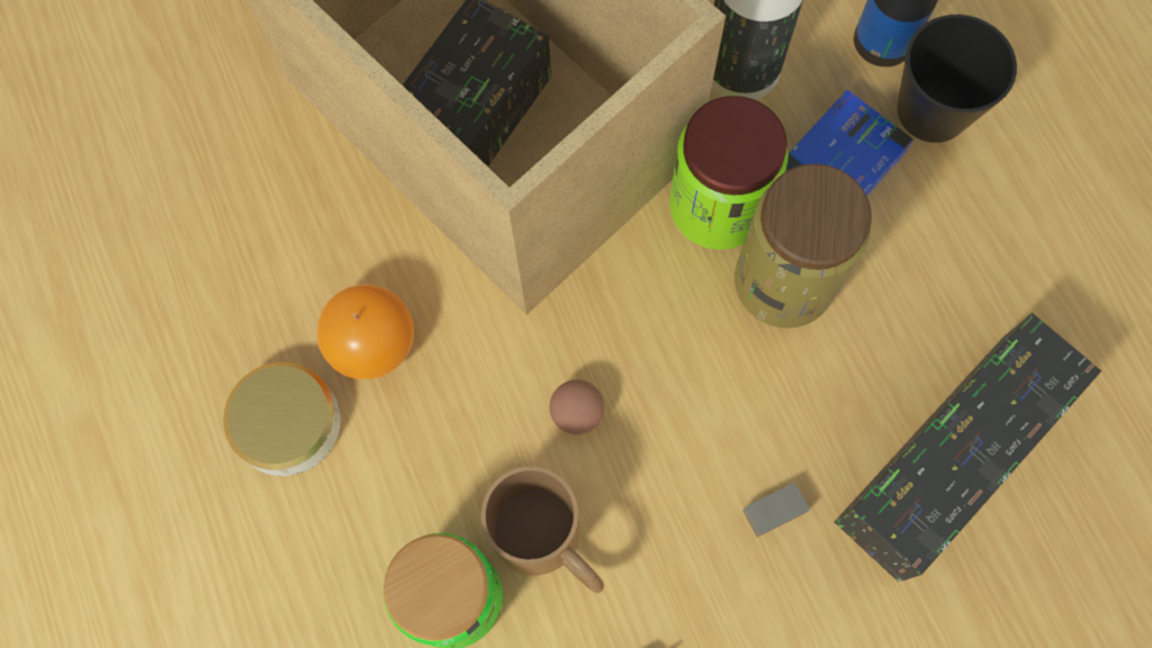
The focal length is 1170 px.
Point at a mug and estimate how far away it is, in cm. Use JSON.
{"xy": [535, 525], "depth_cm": 90.1}
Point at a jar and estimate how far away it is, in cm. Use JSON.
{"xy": [802, 245], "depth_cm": 81.0}
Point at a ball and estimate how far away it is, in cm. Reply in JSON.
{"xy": [577, 407], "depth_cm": 88.8}
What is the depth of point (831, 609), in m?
0.883
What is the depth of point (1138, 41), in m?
1.021
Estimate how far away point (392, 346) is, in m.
0.891
